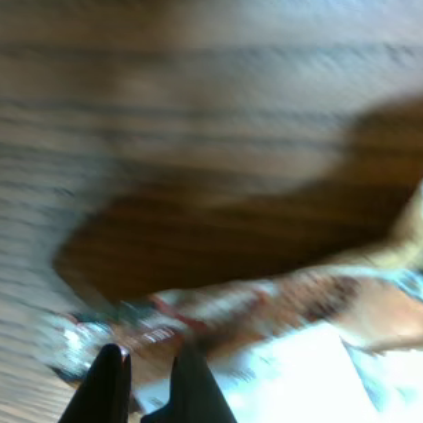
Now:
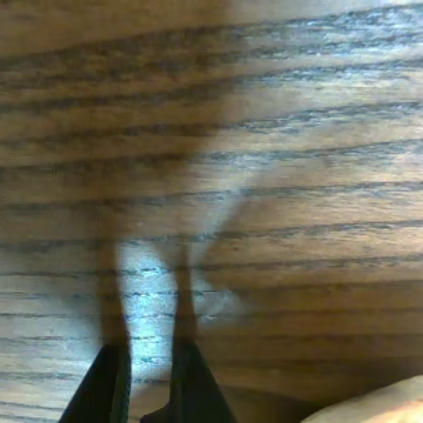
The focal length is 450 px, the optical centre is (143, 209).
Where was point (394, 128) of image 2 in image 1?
out of view
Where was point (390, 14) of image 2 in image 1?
out of view
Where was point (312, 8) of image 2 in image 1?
out of view
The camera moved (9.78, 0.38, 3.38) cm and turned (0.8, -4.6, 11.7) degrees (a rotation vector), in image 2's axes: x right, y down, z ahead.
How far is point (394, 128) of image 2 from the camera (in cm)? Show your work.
Match in image 1: out of view, so can't triangulate
Estimated depth ≈ 7.2 cm
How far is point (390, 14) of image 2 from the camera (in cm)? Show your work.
Match in image 1: out of view, so can't triangulate
Estimated depth ≈ 6.3 cm
